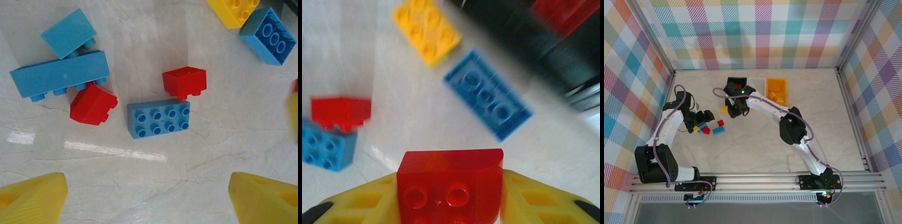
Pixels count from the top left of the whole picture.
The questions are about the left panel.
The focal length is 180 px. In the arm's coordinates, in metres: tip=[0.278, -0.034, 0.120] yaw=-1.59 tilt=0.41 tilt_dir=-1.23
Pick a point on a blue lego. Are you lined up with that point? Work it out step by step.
Blue lego: pixel (159, 117)
Where the gripper would land: (108, 118)
Offset right in the picture ≈ 0.046 m
Offset up in the picture ≈ 0.002 m
Picture right, in the arm's axes = (cos(yaw), sin(yaw)) = (cos(-1.59), sin(-1.59)) = (-0.019, -1.000)
Picture up, in the arm's axes = (-sin(yaw), cos(yaw)) = (1.000, -0.019)
Move = offset right × picture right + offset up × picture up = 0.046 × (-0.019, -1.000) + 0.002 × (1.000, -0.019) = (0.001, -0.046) m
Target = tip + move = (0.278, -0.034) + (0.001, -0.046) = (0.279, -0.080) m
Distance to move = √(0.001² + (-0.046)²) = 0.046 m
Lined up (within 0.02 m)? 0.046 ≥ 0.02, so no
